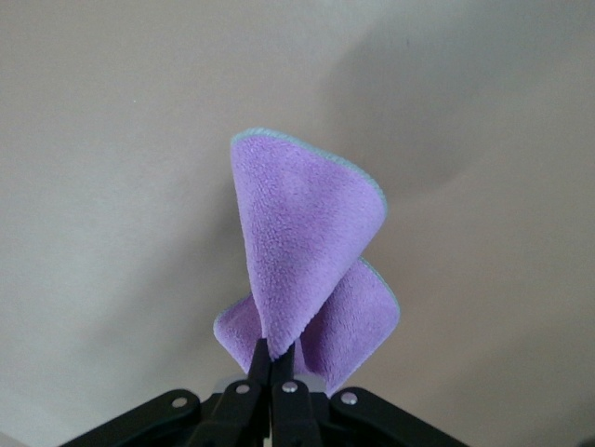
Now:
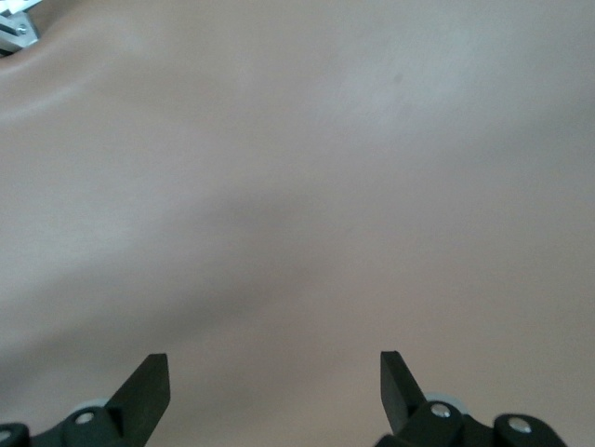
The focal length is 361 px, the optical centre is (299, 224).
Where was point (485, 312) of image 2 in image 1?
out of view
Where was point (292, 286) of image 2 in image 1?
[351, 158]
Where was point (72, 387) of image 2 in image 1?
[141, 365]
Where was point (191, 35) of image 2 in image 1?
out of view
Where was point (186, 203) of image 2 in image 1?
[170, 95]
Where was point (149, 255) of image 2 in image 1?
[154, 185]
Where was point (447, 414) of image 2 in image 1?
on the gripper
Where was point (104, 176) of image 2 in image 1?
[51, 98]
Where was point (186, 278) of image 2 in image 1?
[211, 198]
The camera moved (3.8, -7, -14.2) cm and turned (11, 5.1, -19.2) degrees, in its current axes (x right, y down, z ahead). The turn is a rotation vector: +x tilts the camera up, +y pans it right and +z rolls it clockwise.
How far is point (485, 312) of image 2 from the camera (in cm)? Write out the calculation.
Same point in image 1: out of view, so can't triangulate
Estimated depth ≈ 51.2 cm
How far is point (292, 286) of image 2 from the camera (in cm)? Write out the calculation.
Same point in image 1: (351, 158)
Lens distortion: small
Corrected for the turn = (351, 158) rotated by (-11, -5.1, 19.2) degrees = (326, 242)
Disparity in y = 242 - 286 = -44 px
Pixels from centre = 242 - 224 = 18 px
Depth = (focal length · move down - pixels from centre · move ahead) / disparity = (361 · (-7) - 18 · (-14.2)) / (-44) = (-2527 - (-255.6)) / (-44) = -2271.4 / (-44) = 51.6 cm
